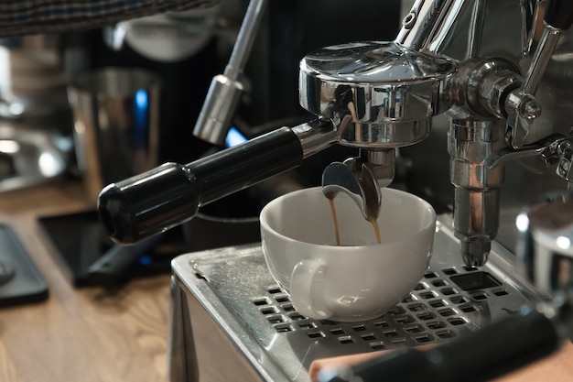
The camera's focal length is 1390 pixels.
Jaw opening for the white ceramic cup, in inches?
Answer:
3.8 inches
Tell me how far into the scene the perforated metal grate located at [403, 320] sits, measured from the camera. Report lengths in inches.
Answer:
32.5 inches
